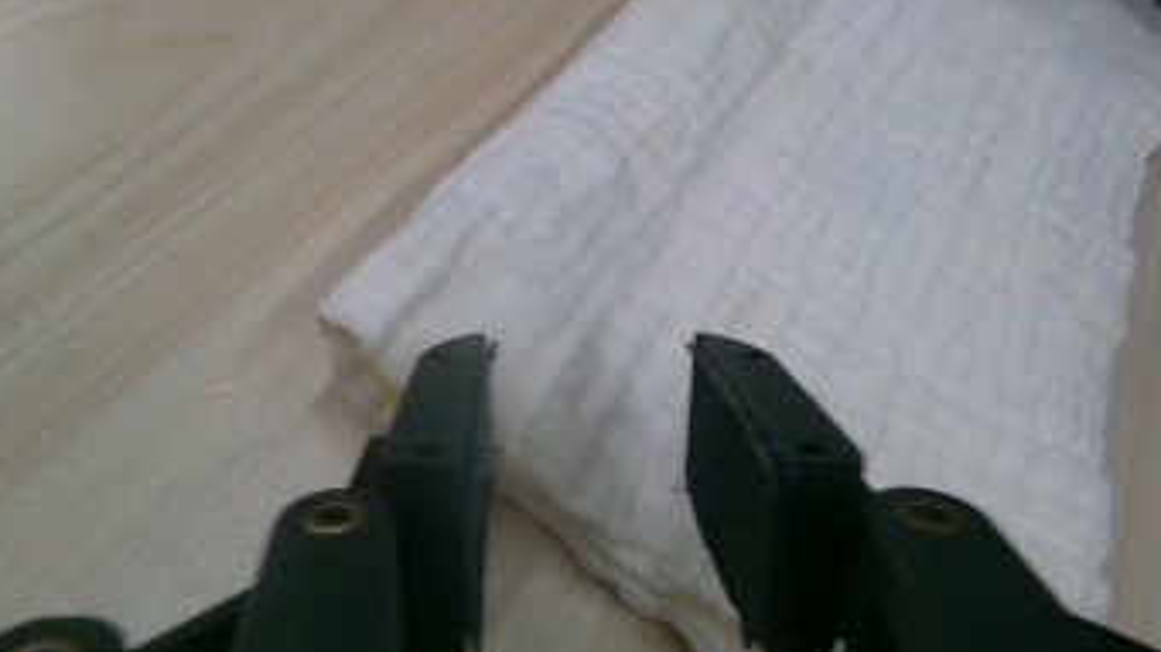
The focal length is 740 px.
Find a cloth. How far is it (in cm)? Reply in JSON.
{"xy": [858, 196], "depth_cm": 17.5}
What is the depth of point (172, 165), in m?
0.141
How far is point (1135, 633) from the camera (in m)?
0.138
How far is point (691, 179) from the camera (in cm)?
16.1
